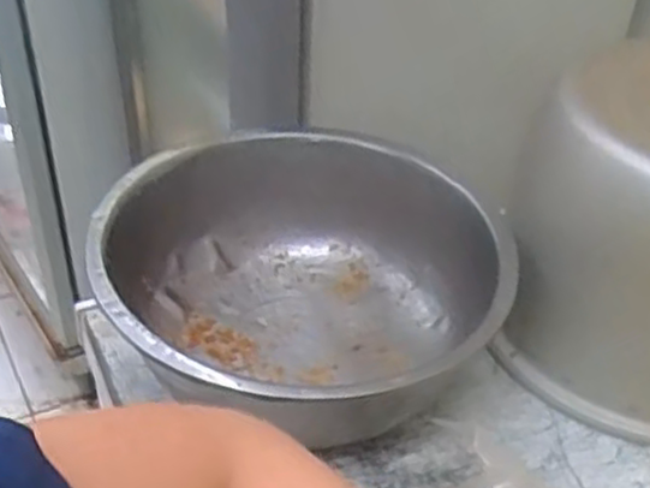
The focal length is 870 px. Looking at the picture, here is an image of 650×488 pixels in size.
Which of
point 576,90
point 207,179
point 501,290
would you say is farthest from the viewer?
point 207,179

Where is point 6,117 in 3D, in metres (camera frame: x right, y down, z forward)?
(-0.702, -0.272, 2.008)

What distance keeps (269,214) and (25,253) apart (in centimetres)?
165.8

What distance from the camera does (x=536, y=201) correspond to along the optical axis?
717 millimetres

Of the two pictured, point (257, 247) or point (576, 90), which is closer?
point (576, 90)

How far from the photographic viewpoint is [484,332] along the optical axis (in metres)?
0.646

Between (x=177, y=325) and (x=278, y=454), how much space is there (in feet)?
1.476

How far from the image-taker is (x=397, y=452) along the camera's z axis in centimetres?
71.0

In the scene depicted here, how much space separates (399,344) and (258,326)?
0.445ft

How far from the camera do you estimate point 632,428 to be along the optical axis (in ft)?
2.417

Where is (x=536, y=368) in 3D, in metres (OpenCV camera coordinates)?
(0.194, 0.114, 0.782)

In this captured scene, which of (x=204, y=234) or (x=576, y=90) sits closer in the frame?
(x=576, y=90)

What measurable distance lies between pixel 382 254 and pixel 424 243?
1.82 inches

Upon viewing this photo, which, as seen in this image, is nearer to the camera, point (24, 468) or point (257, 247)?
point (24, 468)

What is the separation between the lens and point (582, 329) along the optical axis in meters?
0.750

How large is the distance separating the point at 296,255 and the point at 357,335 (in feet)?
0.355

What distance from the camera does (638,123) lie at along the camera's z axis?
2.374ft

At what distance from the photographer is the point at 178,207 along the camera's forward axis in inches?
32.78

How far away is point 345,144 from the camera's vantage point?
2.827 ft

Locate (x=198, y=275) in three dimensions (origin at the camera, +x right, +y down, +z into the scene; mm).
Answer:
(-121, 32, 847)

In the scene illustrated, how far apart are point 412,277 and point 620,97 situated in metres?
0.249

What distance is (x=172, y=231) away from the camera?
0.837 meters

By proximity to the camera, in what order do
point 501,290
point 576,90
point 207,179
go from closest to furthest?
point 501,290 < point 576,90 < point 207,179
